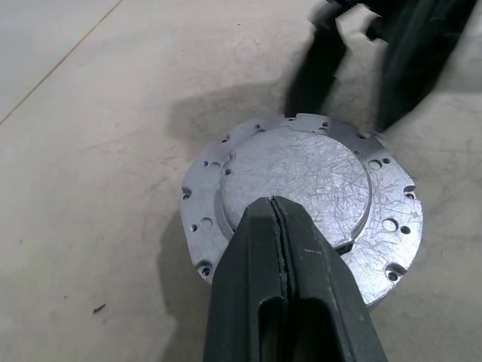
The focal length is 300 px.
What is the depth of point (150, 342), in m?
0.12
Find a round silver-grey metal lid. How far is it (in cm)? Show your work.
Pixel: (312, 160)
Edges: (182, 187), (421, 221)
Span in the image = √((421 - 182)² + (221 - 187)²) = 241 px
True span ≈ 9.1 cm
Distance = focal length · true span / span in the image = 300 · 9.1 / 241 = 11.3 cm
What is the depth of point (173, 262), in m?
0.13
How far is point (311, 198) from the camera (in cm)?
10.6
